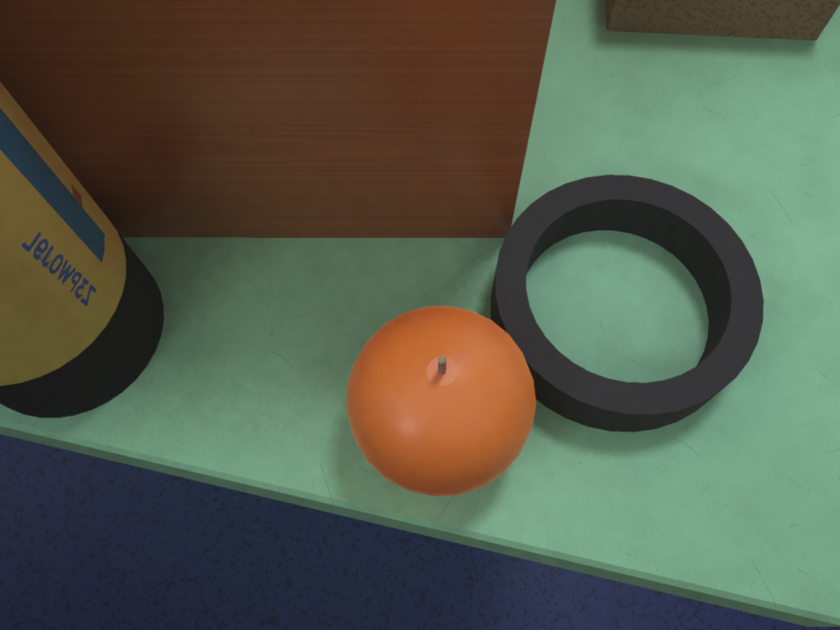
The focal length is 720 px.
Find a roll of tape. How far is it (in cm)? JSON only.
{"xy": [666, 229], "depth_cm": 29.1}
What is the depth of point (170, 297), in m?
0.296
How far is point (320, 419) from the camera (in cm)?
27.5
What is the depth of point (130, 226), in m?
0.300
